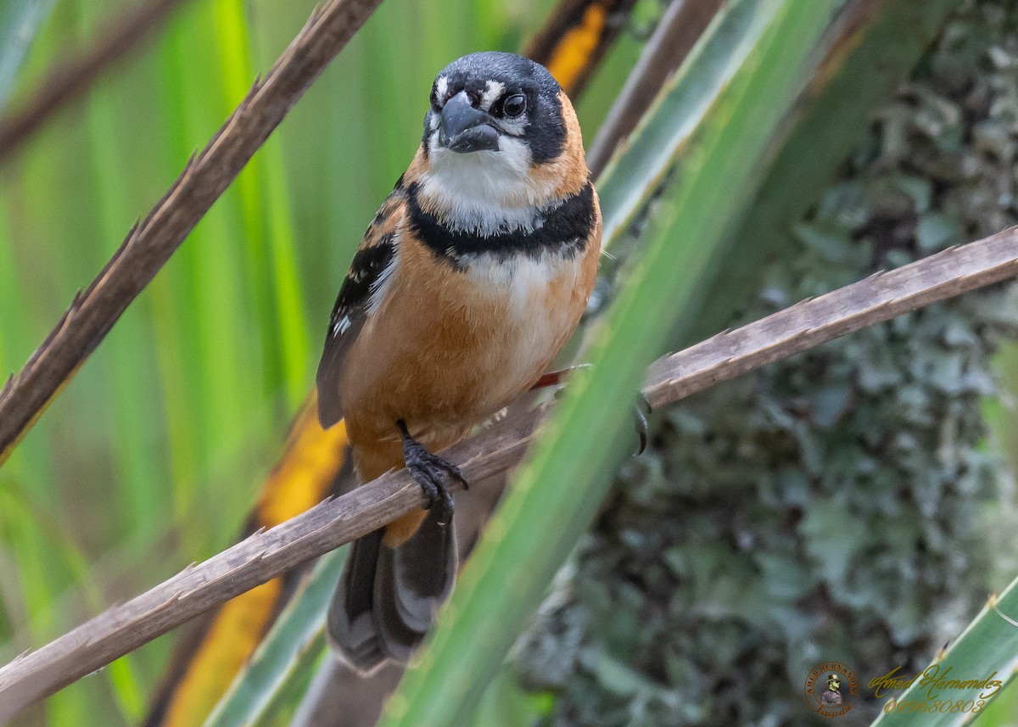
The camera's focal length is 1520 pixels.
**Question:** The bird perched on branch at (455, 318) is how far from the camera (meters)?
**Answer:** 0.248 meters.

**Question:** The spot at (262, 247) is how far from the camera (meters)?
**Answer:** 0.253 meters.

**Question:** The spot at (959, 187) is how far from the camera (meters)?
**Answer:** 0.257 meters.

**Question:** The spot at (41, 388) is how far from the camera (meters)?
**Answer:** 0.177 meters.

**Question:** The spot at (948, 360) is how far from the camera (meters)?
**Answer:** 0.259 meters.

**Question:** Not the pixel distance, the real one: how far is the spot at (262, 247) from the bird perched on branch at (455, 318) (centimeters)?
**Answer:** 3.5 centimeters.

